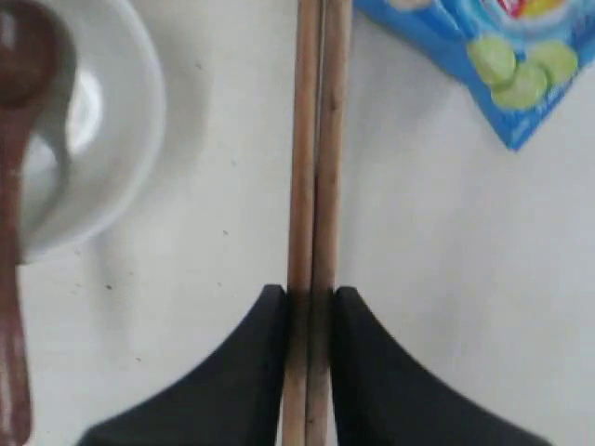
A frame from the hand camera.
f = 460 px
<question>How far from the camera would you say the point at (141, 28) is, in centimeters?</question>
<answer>21.9</answer>
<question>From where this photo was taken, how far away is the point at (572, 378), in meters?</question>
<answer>0.321</answer>
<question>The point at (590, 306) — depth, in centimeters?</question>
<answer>30.9</answer>
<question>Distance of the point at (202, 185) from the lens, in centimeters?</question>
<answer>24.0</answer>
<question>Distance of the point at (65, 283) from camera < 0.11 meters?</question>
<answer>no</answer>
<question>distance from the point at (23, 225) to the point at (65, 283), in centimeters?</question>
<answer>3.6</answer>
